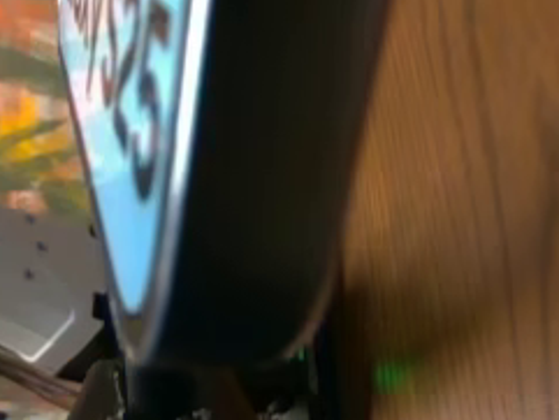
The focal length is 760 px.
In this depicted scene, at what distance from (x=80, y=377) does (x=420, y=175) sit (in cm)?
22.6

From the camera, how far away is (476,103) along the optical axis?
0.442 m

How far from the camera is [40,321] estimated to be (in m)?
0.353

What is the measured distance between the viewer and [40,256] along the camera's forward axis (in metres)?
0.355

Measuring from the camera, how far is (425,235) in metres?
0.447

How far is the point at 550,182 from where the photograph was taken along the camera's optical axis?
1.287ft

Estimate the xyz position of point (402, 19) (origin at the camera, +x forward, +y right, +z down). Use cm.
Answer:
(51.2, 7.9, -12.6)

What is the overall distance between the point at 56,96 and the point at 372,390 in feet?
2.782

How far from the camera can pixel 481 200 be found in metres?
0.422

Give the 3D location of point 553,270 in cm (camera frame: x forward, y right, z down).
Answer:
(38.0, 12.2, 2.6)

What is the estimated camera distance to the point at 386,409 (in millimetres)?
439

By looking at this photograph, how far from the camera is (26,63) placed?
1.071 metres

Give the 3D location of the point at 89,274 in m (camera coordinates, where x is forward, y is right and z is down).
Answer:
(0.372, -0.096, 0.033)

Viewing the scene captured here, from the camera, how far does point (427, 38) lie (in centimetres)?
48.6

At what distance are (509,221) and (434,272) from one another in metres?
0.051
